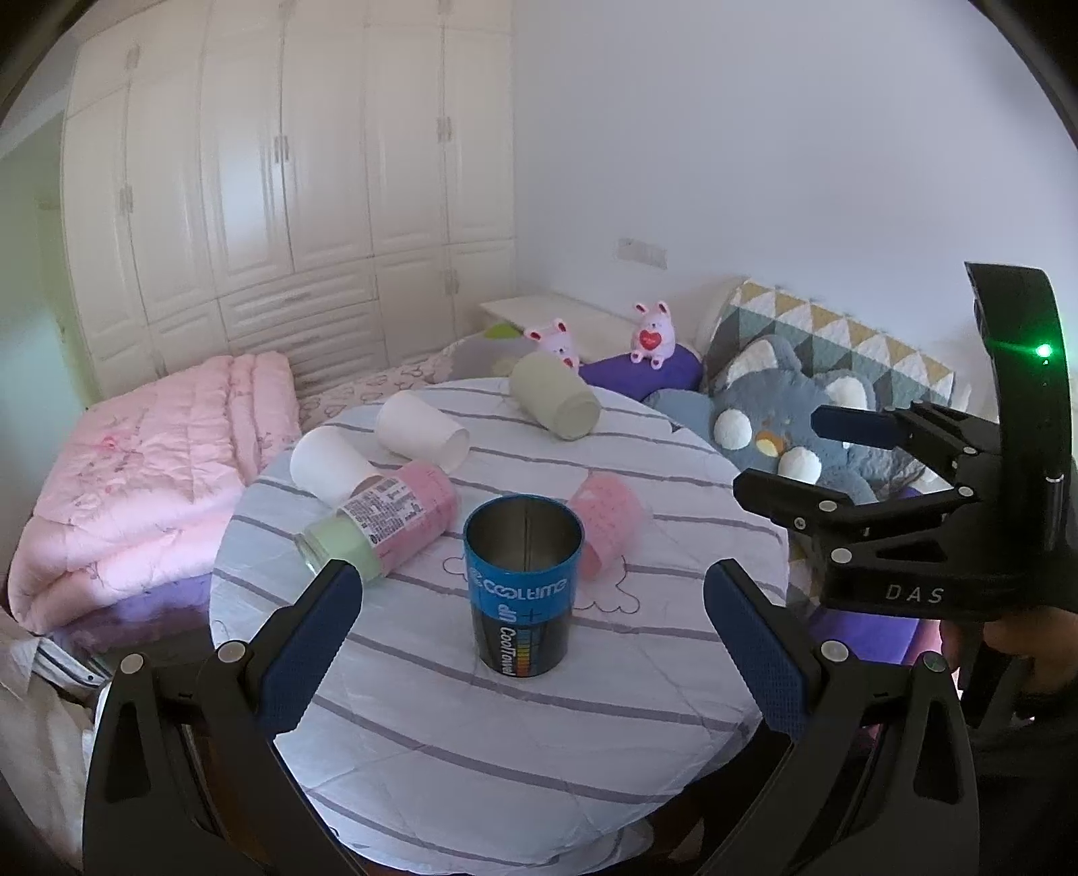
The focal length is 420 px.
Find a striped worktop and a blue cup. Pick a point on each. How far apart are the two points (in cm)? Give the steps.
Striped worktop: at (472, 728), depth ≈ 21.1 cm
Blue cup: at (524, 583), depth ≈ 19.4 cm
Difference across the image ≈ 11.2 cm
Depth difference = 21.1 - 19.4 = 1.7 cm
Straight-line distance = sqrt(difference across the image^2 + depth difference^2) = sqrt(11.2^2 + 1.7^2) = 11.3 cm
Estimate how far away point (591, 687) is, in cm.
23.5
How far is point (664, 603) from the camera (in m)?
0.29
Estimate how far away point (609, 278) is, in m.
1.61
